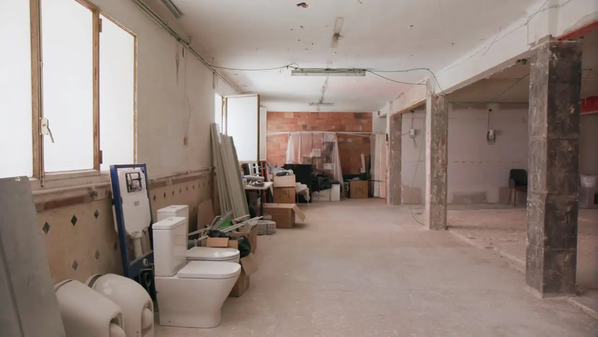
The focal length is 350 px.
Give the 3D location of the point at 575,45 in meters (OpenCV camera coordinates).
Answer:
(2.24, -0.99, 2.87)

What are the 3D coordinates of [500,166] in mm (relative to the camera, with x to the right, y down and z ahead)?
(4902, -51, 8648)

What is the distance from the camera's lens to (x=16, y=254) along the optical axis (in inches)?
58.2

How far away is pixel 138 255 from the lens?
106 inches

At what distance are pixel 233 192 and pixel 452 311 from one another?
3222 millimetres

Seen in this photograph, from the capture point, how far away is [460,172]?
8.62 m

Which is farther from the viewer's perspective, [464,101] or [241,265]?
[464,101]

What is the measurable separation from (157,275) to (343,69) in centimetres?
397

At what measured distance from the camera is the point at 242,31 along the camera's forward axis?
3.76 meters

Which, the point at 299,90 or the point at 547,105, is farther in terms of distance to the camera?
the point at 299,90

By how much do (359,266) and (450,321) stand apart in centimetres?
132

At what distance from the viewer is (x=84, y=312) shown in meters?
1.73

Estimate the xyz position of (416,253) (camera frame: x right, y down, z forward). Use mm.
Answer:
(1424, 1028, 4301)

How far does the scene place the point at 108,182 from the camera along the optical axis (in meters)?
2.56

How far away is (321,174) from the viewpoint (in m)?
9.48

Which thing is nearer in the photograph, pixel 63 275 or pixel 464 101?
pixel 63 275

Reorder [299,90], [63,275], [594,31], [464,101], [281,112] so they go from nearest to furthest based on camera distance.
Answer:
[63,275]
[594,31]
[299,90]
[464,101]
[281,112]

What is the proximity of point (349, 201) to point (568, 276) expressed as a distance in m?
6.37

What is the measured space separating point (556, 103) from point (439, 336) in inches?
82.4

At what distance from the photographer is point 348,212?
293 inches

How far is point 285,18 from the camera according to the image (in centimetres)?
341

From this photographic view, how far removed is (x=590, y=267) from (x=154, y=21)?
499 cm

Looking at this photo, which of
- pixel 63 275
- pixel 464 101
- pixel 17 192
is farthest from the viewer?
pixel 464 101
